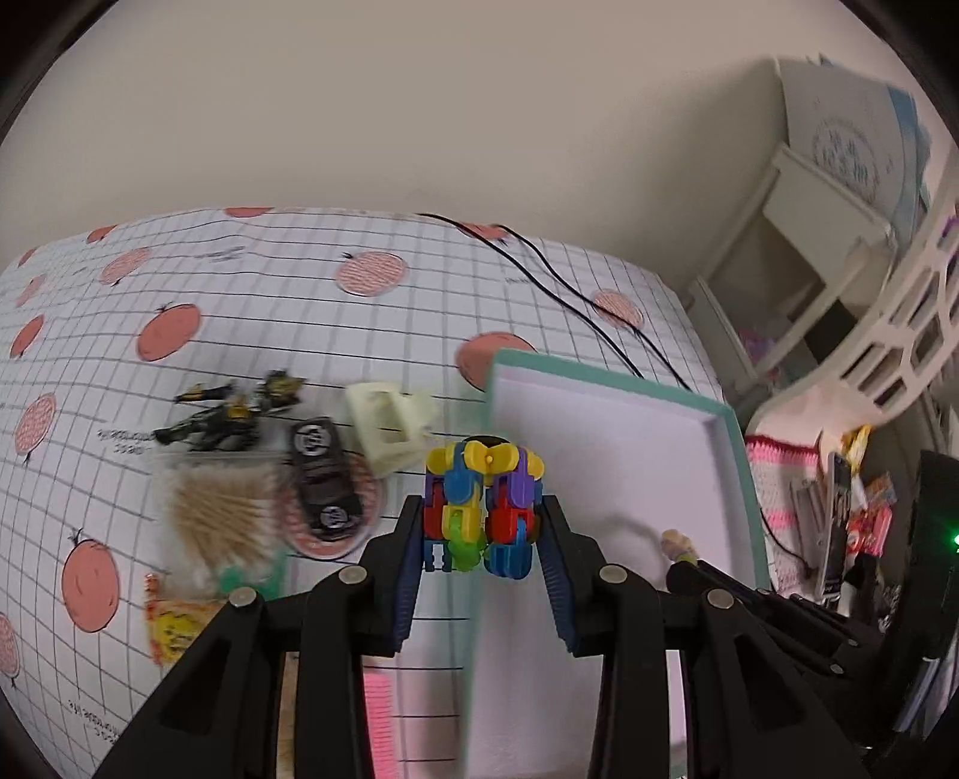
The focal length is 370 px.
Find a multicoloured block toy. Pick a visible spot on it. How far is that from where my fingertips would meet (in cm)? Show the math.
Where the fingertips would meet: at (477, 508), depth: about 13.1 cm
Multicoloured block toy: at (464, 469), depth: about 10.6 cm
Ahead = object depth - fingertip depth = 10.6 - 13.1 = -2.5 cm
Right of the fingertips: about -0.4 cm
Down from the fingertips: about -1.8 cm
Distance = sqrt(ahead^2 + right^2 + down^2) = sqrt((-2.5)^2 + (-0.4)^2 + (-1.8)^2) = 3.1 cm
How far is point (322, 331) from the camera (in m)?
0.261
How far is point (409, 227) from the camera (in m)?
0.361
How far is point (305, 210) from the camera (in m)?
0.347
